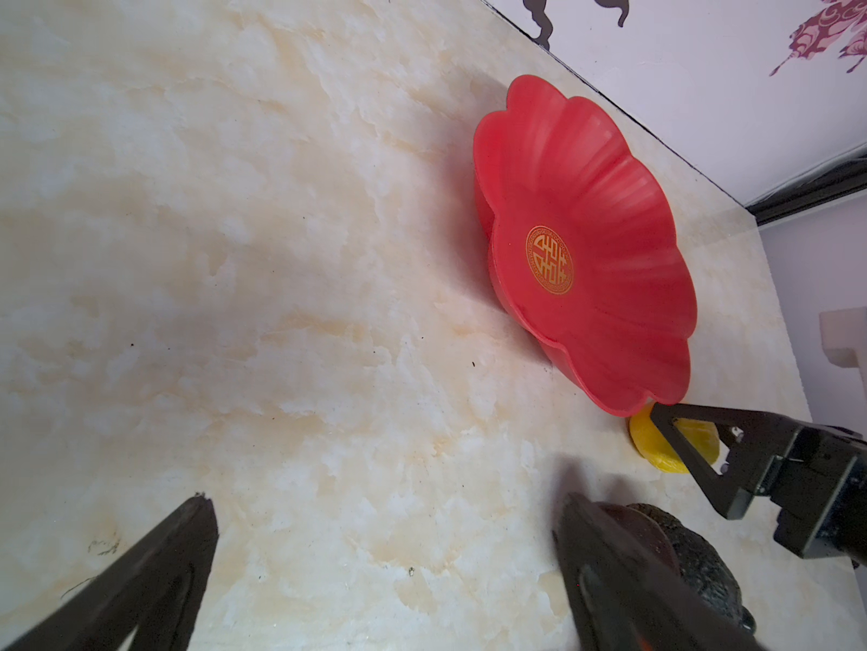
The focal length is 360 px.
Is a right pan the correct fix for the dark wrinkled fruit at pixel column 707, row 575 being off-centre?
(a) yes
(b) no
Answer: (a)
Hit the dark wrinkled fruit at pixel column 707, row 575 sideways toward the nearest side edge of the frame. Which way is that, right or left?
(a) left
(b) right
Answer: (b)
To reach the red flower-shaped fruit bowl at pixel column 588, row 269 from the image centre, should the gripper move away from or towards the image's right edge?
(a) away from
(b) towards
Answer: (b)
